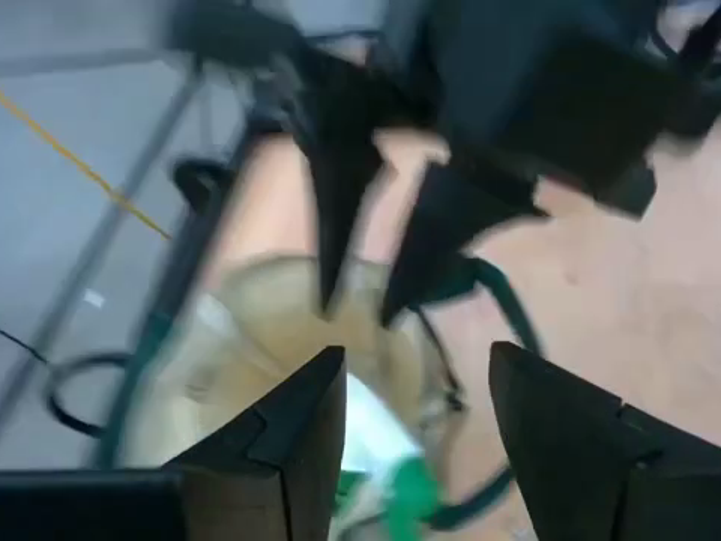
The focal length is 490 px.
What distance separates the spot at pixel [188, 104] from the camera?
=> 87.8 inches
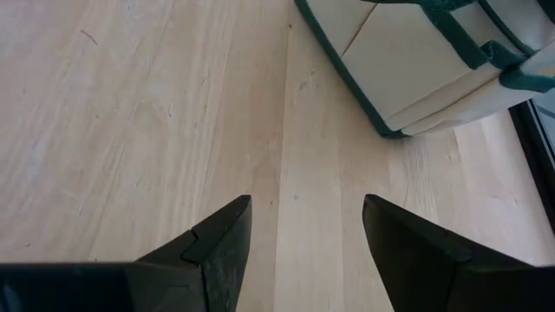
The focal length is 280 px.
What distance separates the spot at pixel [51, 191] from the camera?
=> 5.3 inches
